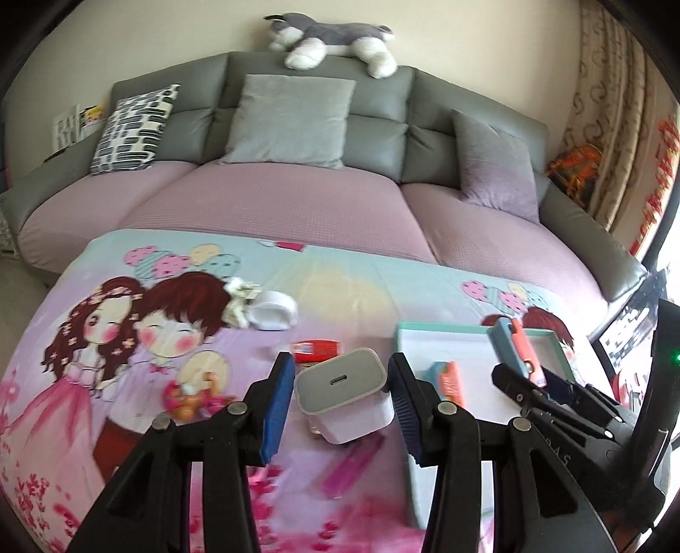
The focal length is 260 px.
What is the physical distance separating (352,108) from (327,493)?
108.4 centimetres

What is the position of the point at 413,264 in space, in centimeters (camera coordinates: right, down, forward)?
(13.4, -5.1, 45.1)

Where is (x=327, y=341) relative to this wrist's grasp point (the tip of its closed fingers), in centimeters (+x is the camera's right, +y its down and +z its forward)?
(-1.3, 1.9, 15.6)

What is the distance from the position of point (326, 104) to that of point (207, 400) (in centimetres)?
89.2

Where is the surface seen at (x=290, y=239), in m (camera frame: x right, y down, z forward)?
(-0.090, -0.099, 0.468)

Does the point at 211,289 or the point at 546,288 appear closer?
the point at 211,289

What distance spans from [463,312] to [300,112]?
0.762 m

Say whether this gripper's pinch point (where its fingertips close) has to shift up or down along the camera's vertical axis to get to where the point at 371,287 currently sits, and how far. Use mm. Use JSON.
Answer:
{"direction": "up", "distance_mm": 43}

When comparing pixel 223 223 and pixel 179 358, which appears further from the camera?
pixel 223 223

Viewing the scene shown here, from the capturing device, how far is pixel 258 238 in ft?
1.504

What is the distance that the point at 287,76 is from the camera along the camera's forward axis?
2.236 ft

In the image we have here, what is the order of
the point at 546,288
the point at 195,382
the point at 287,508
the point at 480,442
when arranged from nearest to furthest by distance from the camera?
the point at 480,442 < the point at 287,508 < the point at 195,382 < the point at 546,288

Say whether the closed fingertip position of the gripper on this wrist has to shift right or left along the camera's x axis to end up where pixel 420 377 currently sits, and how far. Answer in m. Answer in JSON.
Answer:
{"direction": "right", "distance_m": 0.094}

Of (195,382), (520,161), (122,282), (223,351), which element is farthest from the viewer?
(520,161)

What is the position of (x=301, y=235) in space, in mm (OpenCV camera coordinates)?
(-71, -110, 483)

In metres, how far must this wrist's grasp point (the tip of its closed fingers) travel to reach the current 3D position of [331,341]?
0.158

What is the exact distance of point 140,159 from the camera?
0.679 meters

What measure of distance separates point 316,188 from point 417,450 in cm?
64.7

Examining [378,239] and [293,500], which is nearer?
[293,500]

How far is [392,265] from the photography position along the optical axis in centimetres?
43.6

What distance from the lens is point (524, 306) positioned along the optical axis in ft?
1.332

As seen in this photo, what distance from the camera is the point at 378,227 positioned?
547 mm

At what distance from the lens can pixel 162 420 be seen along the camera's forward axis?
0.065 meters

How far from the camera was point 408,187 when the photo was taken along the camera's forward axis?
88.9 cm

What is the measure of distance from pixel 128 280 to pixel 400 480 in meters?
0.442

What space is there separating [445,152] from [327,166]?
468mm

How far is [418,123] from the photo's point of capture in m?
0.862
